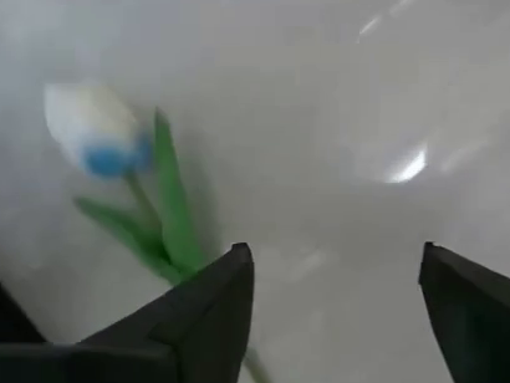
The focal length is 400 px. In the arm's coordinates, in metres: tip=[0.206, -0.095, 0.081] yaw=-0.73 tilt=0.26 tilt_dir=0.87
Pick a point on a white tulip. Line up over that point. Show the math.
White tulip: pixel (96, 131)
Where the gripper would land: (325, 211)
Gap right in the picture ≈ -0.105 m
Gap up in the picture ≈ 0.041 m
Picture right, in the arm's axes = (cos(yaw), sin(yaw)) = (cos(-0.73), sin(-0.73)) = (0.745, -0.667)
Picture up, in the arm's axes = (-sin(yaw), cos(yaw)) = (0.667, 0.745)
Move = gap right × picture right + gap up × picture up = -0.105 × (0.745, -0.667) + 0.041 × (0.667, 0.745) = (-0.051, 0.101) m
Target = tip + move = (0.206, -0.095) + (-0.051, 0.101) = (0.155, 0.006) m
Length of the move = √((-0.051)² + 0.101²) = 0.113 m
Already lined up (within 0.02 m)? 0.113 ≥ 0.02, so no
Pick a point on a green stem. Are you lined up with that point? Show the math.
Green stem: pixel (256, 376)
Where the gripper would land: (325, 211)
Gap right in the picture ≈ -0.037 m
Gap up in the picture ≈ -0.089 m
Picture right, in the arm's axes = (cos(yaw), sin(yaw)) = (cos(-0.73), sin(-0.73)) = (0.745, -0.667)
Picture up, in the arm's axes = (-sin(yaw), cos(yaw)) = (0.667, 0.745)
Move = gap right × picture right + gap up × picture up = -0.037 × (0.745, -0.667) + (-0.089) × (0.667, 0.745) = (-0.087, -0.042) m
Target = tip + move = (0.206, -0.095) + (-0.087, -0.042) = (0.119, -0.137) m
Length of the move = √((-0.087)² + (-0.042)²) = 0.097 m
Lined up (within 0.02 m)? 0.097 ≥ 0.02, so no
